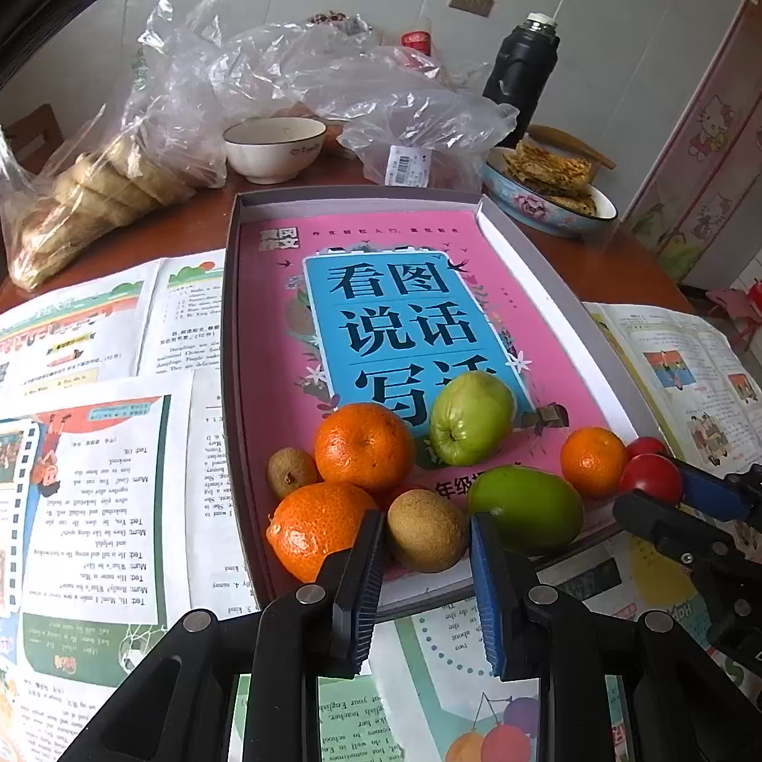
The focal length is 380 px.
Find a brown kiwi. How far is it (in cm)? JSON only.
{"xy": [426, 529], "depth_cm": 11.2}
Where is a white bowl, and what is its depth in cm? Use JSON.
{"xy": [272, 145], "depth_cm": 26.4}
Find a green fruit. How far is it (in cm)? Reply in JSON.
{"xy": [526, 506], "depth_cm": 14.3}
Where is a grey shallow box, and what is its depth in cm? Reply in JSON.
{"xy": [228, 346], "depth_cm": 16.9}
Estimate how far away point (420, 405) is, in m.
0.206
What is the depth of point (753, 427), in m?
0.315
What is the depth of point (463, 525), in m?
0.118
